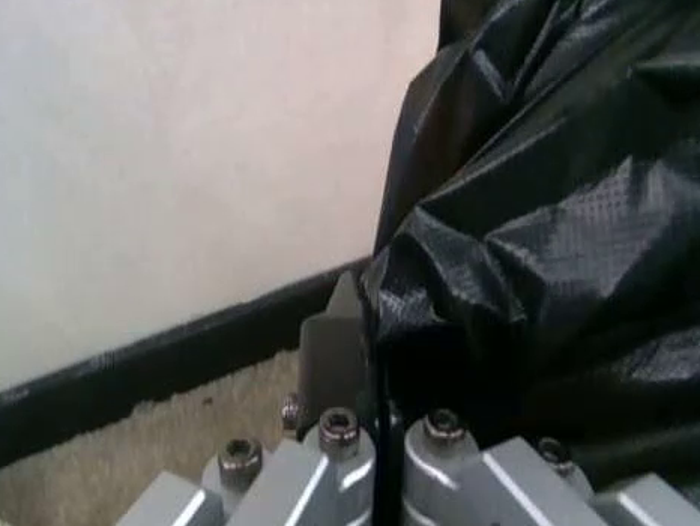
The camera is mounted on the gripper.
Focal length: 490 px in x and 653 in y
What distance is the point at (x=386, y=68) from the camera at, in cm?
36.7
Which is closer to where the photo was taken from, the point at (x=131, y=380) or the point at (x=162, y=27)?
point at (x=162, y=27)
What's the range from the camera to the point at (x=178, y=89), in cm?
32.0
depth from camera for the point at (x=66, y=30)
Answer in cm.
28.3
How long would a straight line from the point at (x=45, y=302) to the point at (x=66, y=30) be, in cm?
15.2
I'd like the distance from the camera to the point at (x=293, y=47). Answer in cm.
33.6
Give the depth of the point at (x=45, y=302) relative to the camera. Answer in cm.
34.6
